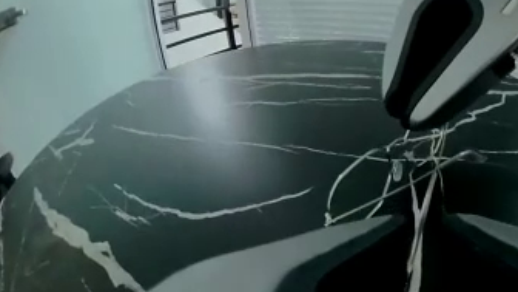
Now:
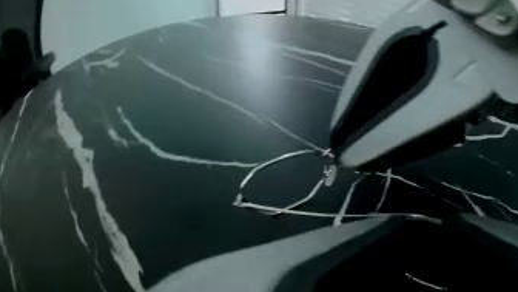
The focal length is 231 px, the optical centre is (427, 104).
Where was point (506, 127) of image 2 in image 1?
[501, 95]
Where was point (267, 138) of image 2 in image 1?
[303, 163]
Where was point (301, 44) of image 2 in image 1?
[282, 69]
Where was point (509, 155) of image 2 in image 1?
[515, 116]
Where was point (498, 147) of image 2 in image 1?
[504, 112]
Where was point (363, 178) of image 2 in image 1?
[413, 168]
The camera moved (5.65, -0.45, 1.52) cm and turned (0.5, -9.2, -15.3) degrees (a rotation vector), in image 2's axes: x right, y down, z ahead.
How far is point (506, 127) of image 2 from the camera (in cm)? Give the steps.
Same point in image 1: (501, 95)
Lens distortion: small
Corrected for the turn = (501, 95) rotated by (-0.5, 9.2, 15.3) degrees = (544, 123)
Disparity in x = 544 - 506 = 38 px
Pixels from centre = 544 - 427 = 117 px
Depth = (focal length × move right - pixels from centre × move ahead) / disparity = (231 × 5.65 - 117 × 1.52) / 38 = (1305.15 - 177.84) / 38 = 1127.31 / 38 = 29.7 cm
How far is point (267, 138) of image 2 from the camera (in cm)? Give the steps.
Same point in image 1: (303, 163)
Lens distortion: too large to triangulate
Estimated depth ≈ 18.2 cm
